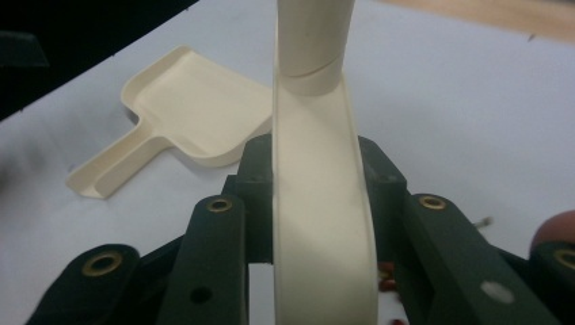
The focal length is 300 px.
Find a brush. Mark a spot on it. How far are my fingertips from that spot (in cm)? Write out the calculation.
Where the fingertips would meet: pixel (310, 179), depth ~ 11.2 cm
Brush: pixel (319, 224), depth ~ 7.5 cm
Forward = object depth - fingertip depth = 7.5 - 11.2 = -3.7 cm
Right of the fingertips ~ -0.1 cm
Down from the fingertips ~ 0.9 cm
Total distance = sqrt(forward**2 + right**2 + down**2) = sqrt((-3.7)**2 + (-0.1)**2 + 0.9**2) = 3.8 cm
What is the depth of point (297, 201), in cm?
7.8
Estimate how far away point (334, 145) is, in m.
0.087
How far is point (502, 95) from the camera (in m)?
0.234
